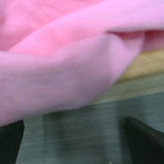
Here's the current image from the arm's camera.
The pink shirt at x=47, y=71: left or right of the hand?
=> left
